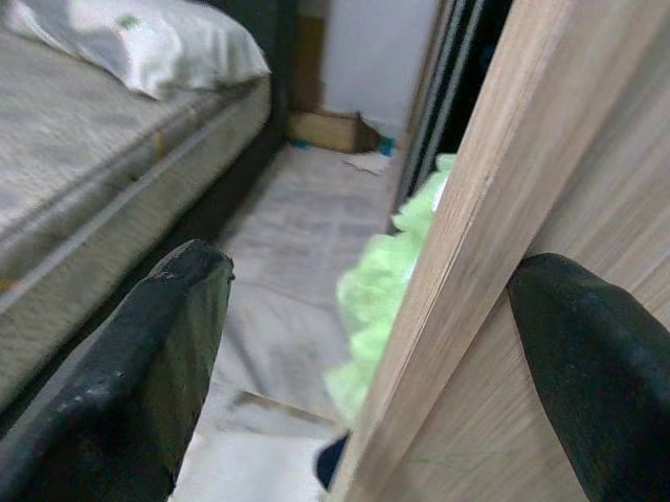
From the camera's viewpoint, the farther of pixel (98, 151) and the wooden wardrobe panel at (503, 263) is pixel (98, 151).
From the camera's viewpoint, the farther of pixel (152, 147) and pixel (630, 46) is pixel (152, 147).
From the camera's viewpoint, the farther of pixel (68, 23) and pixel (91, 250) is pixel (68, 23).
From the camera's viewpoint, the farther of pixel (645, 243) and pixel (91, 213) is pixel (91, 213).
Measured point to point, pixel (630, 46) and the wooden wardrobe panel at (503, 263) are 4 cm apart.
